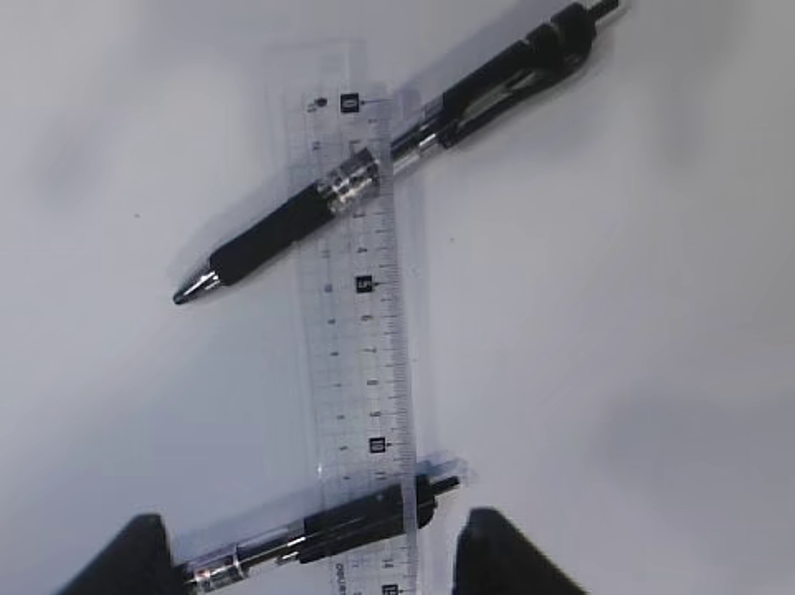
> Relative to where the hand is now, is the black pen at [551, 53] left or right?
Right
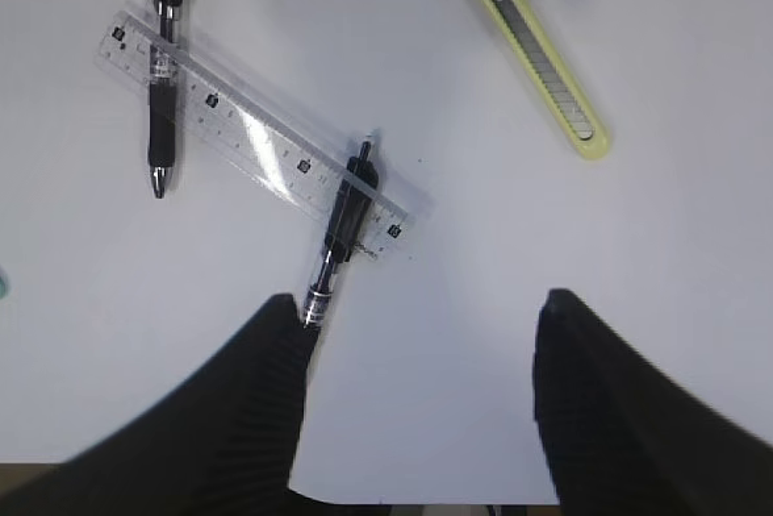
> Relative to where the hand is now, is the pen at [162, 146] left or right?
Left
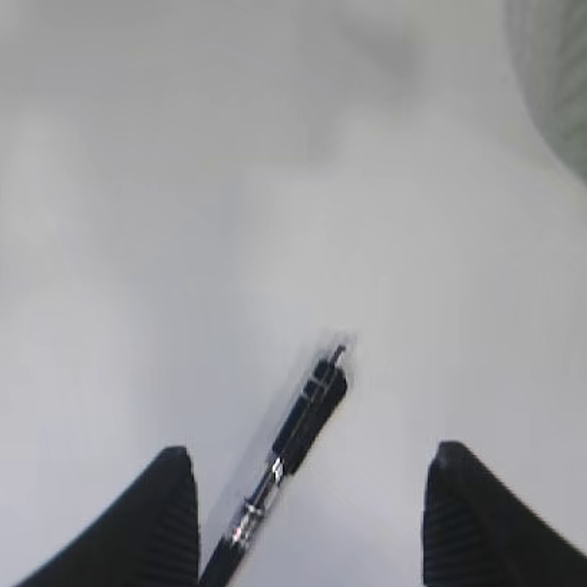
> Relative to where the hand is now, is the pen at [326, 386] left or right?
Right
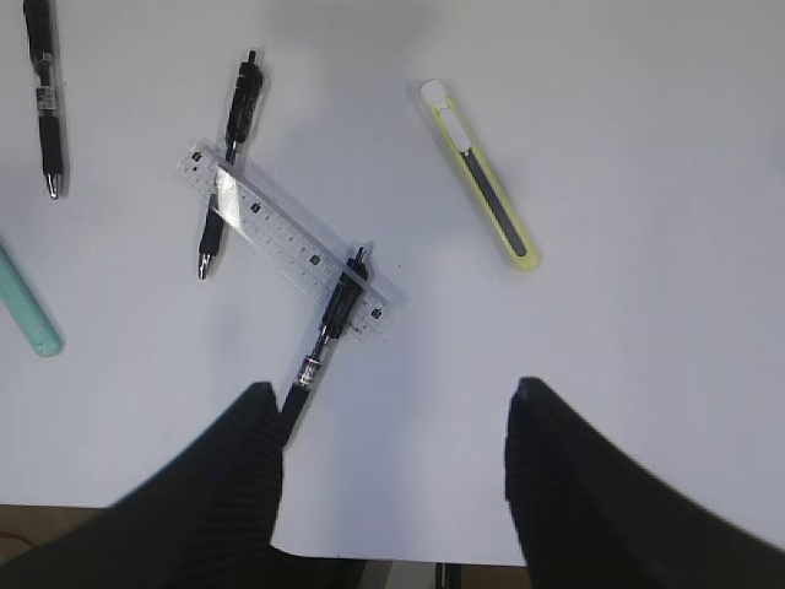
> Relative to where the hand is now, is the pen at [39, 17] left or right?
Left
